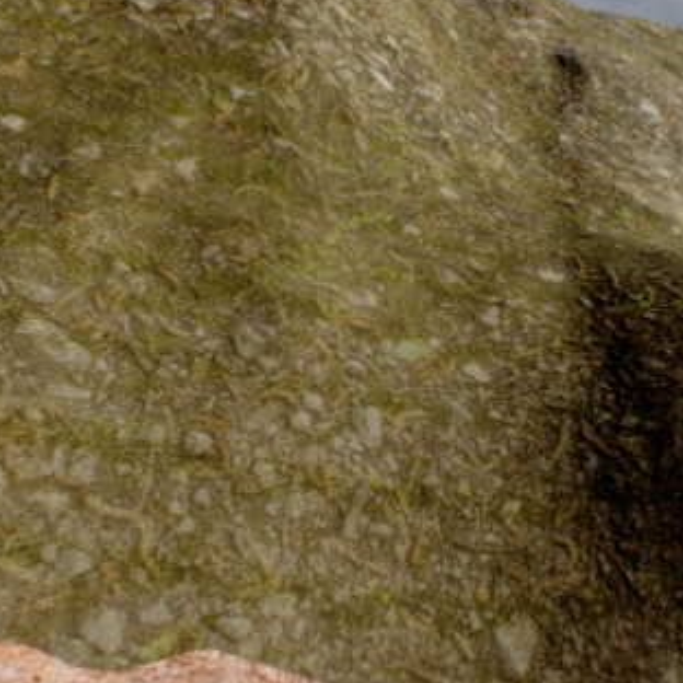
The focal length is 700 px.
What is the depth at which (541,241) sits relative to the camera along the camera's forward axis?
30662mm

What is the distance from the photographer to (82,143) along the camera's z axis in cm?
2624

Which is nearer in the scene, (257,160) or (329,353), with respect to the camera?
(329,353)

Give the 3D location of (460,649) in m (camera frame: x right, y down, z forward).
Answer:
(3.24, 8.09, 18.28)

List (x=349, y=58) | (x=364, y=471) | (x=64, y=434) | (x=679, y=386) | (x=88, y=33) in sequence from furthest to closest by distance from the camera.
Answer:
(x=349, y=58)
(x=88, y=33)
(x=679, y=386)
(x=364, y=471)
(x=64, y=434)

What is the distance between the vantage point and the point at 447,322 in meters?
25.7

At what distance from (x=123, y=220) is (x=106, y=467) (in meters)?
9.09

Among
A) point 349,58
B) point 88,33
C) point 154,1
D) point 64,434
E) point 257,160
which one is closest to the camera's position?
point 64,434

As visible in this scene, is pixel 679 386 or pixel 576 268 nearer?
pixel 679 386

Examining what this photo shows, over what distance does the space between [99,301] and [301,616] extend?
35.8 ft

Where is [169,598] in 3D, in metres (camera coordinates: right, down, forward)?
(-3.87, 6.01, 17.25)

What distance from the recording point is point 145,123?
27.9 metres

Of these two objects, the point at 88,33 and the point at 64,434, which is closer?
the point at 64,434

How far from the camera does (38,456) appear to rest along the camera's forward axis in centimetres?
1849

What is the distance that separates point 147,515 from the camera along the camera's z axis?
60.3ft

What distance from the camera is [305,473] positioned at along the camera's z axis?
2031 cm

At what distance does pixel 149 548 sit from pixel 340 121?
21373mm

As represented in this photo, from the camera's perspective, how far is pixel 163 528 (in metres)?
18.3

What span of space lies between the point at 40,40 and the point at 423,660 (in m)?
27.1

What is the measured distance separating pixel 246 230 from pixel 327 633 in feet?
45.8

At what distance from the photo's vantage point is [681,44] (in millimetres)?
74533

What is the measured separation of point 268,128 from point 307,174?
273 cm

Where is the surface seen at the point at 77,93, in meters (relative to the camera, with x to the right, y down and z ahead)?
(-9.69, -9.42, 28.09)
